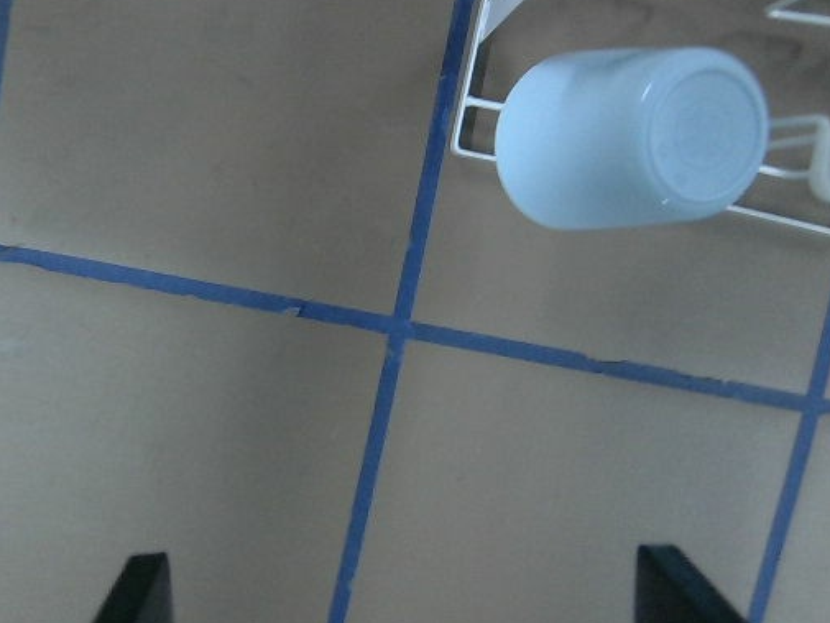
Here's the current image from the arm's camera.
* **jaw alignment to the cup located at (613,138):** 8.0 centimeters right, 9.8 centimeters up.
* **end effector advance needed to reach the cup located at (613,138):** 11.2 centimeters.
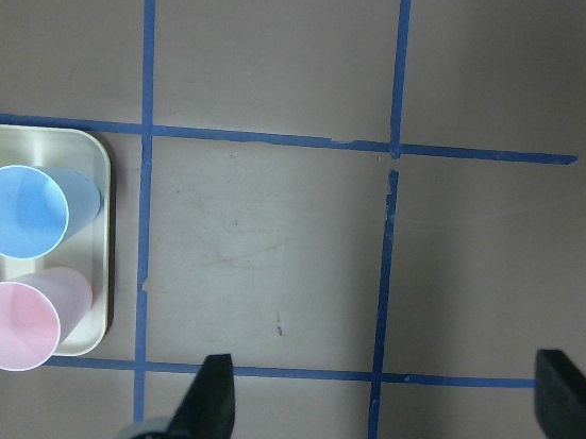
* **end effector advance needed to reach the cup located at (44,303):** 25.8 centimeters.
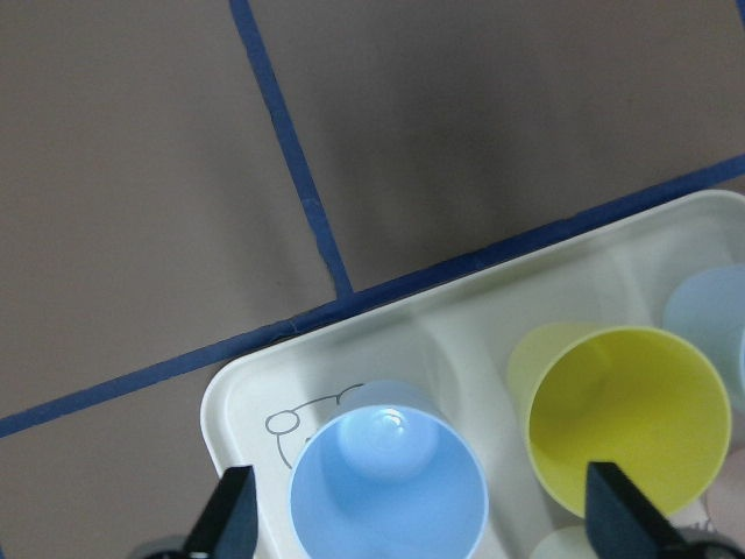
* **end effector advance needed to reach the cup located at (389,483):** 11.9 centimeters.
